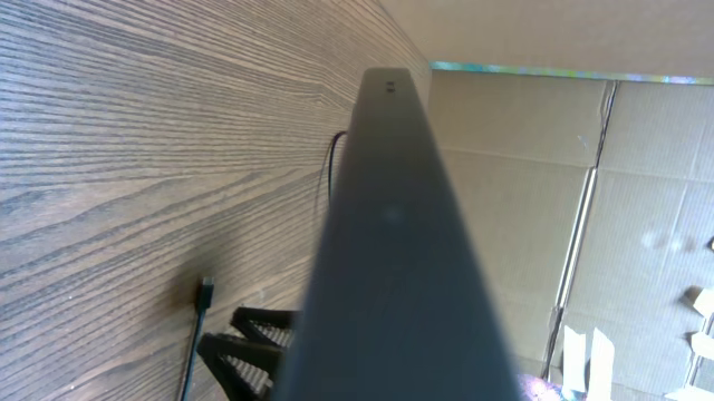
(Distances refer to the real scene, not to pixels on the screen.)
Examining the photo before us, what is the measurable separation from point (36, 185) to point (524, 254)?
103.2 cm

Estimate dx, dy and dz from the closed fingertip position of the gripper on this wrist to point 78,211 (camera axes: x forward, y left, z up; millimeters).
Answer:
(110, 159, 28)

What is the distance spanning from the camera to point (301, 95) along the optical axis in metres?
0.405

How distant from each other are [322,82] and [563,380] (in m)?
1.052

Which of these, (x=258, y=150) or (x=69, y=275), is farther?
(x=258, y=150)

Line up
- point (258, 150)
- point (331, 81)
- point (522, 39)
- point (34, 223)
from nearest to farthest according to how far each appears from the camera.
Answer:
point (34, 223), point (258, 150), point (331, 81), point (522, 39)

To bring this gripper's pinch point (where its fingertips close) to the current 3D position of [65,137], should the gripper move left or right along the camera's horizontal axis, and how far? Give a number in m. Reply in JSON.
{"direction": "left", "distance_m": 0.156}

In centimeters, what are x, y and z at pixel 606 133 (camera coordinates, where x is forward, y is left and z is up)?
(88.7, -61.4, 16.9)

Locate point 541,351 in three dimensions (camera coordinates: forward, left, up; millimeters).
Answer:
(1012, -517, -423)

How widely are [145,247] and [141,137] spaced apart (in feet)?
0.249

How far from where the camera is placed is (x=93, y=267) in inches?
8.60

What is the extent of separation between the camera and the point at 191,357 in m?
0.311

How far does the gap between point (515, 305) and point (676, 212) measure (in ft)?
1.461

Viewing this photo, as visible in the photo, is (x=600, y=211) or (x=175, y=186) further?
(x=600, y=211)

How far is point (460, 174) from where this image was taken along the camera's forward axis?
40.52 inches

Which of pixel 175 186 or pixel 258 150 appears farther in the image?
pixel 258 150

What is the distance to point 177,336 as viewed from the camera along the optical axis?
29.2 centimetres

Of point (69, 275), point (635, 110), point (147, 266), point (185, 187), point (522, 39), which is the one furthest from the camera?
point (635, 110)

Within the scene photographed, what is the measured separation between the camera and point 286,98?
0.379m

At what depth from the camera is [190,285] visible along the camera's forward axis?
0.969 ft

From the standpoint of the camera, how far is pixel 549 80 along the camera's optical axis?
3.019 ft

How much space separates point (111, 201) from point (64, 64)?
3.14 inches

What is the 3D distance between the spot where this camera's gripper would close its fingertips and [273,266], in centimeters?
33.1

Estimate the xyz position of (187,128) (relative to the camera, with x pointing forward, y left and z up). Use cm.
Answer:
(26.7, 12.6, 5.4)

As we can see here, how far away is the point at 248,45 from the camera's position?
31.2 centimetres

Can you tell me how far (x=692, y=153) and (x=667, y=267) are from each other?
0.916 feet

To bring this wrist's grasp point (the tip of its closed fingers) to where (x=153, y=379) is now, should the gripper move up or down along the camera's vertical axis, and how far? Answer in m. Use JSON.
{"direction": "down", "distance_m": 0.103}
